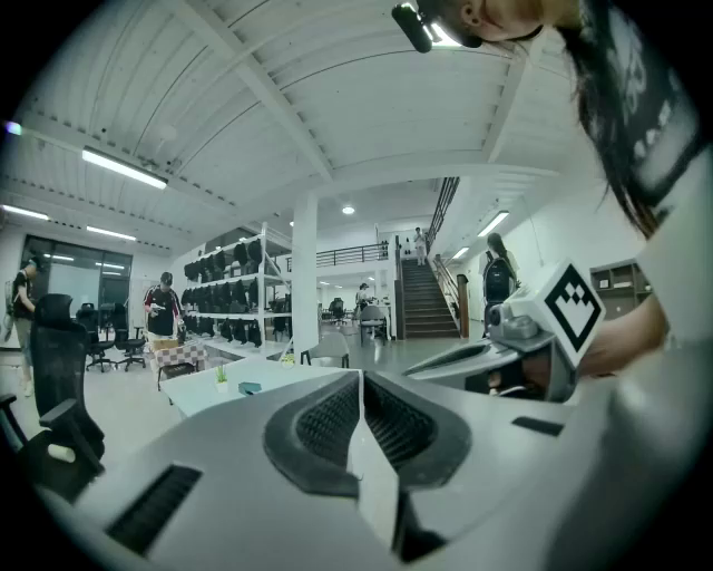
How do the point at x=250, y=255 and the point at x=496, y=366 compare, which is closer to the camera? Reply in plain English.
Answer: The point at x=496, y=366 is nearer.
Can you tell how far the point at x=491, y=184 is from the camera? Reply in plain English.
Answer: That's 6.6 feet.
closer one? the point at x=402, y=167 / the point at x=286, y=135
Reply in plain English.
Answer: The point at x=286, y=135 is closer to the camera.
how far is the point at x=402, y=167 from the point at x=296, y=352 in real life
Reply in plain English.
Answer: It's about 8.4 feet.
I want to know how far the point at x=243, y=221 is from the camera. Reply in plain English.
Answer: Estimated at 8.7 feet.
Depth of the point at x=296, y=352 from the viewer? Reply in plain English.
Answer: The depth is 6.2 feet.
Please compute the straight-line distance between the point at x=491, y=184 and the point at x=286, y=135. Reply in plain English.
Answer: Straight line: 9.8 feet.
